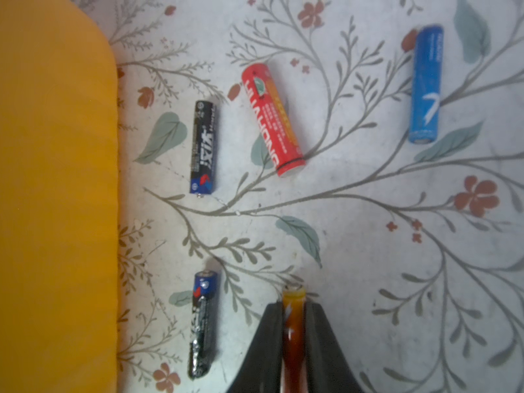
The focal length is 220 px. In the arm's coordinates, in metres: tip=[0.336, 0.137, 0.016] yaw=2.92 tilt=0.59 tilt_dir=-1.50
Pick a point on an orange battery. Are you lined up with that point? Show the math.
Orange battery: at (294, 293)
Going straight down, the gripper lands at: (294, 317)
Offset right in the picture ≈ 0.001 m
Offset up in the picture ≈ 0.009 m
Picture right, in the arm's axes = (cos(yaw), sin(yaw)) = (cos(2.92), sin(2.92)) = (-0.976, 0.220)
Picture up, in the arm's axes = (-sin(yaw), cos(yaw)) = (-0.220, -0.976)
Move = offset right * picture right + offset up * picture up = 0.001 * (-0.976, 0.220) + 0.009 * (-0.220, -0.976) = (-0.003, -0.009) m
New position = tip + move = (0.336, 0.137) + (-0.003, -0.009) = (0.333, 0.128) m
Distance to move = sqrt((-0.003)^2 + (-0.009)^2) = 0.009 m
Lined up (within 0.02 m)? 0.009 < 0.02, so yes
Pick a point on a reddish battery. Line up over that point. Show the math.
Reddish battery: at (279, 138)
Going straight down, the gripper lands at: (294, 317)
Offset right in the picture ≈ -0.005 m
Offset up in the picture ≈ 0.071 m
Picture right, in the arm's axes = (cos(yaw), sin(yaw)) = (cos(2.92), sin(2.92)) = (-0.976, 0.220)
Picture up, in the arm's axes = (-sin(yaw), cos(yaw)) = (-0.220, -0.976)
Move = offset right * picture right + offset up * picture up = -0.005 * (-0.976, 0.220) + 0.071 * (-0.220, -0.976) = (-0.011, -0.070) m
New position = tip + move = (0.336, 0.137) + (-0.011, -0.070) = (0.325, 0.067) m
Distance to move = sqrt((-0.011)^2 + (-0.070)^2) = 0.071 m
Lined up before moving (within 0.02 m)? 0.071 >= 0.02, so no
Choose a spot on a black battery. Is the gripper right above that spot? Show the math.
Black battery: at (203, 157)
Going straight down, the gripper lands at: (294, 317)
Offset right in the picture ≈ -0.044 m
Offset up in the picture ≈ 0.066 m
Picture right, in the arm's axes = (cos(yaw), sin(yaw)) = (cos(2.92), sin(2.92)) = (-0.976, 0.220)
Picture up, in the arm's axes = (-sin(yaw), cos(yaw)) = (-0.220, -0.976)
Move = offset right * picture right + offset up * picture up = -0.044 * (-0.976, 0.220) + 0.066 * (-0.220, -0.976) = (0.028, -0.074) m
New position = tip + move = (0.336, 0.137) + (0.028, -0.074) = (0.364, 0.063) m
Distance to move = sqrt(0.028^2 + (-0.074)^2) = 0.079 m
Lined up (within 0.02 m)? 0.079 >= 0.02, so no
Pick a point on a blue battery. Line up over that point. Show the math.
Blue battery: at (428, 49)
Going straight down, the gripper lands at: (294, 317)
Offset right in the picture ≈ 0.056 m
Offset up in the picture ≈ 0.103 m
Picture right, in the arm's axes = (cos(yaw), sin(yaw)) = (cos(2.92), sin(2.92)) = (-0.976, 0.220)
Picture up, in the arm's axes = (-sin(yaw), cos(yaw)) = (-0.220, -0.976)
Move = offset right * picture right + offset up * picture up = 0.056 * (-0.976, 0.220) + 0.103 * (-0.220, -0.976) = (-0.077, -0.088) m
New position = tip + move = (0.336, 0.137) + (-0.077, -0.088) = (0.259, 0.049) m
Distance to move = sqrt((-0.077)^2 + (-0.088)^2) = 0.117 m
Lined up before moving (within 0.02 m)? 0.117 >= 0.02, so no
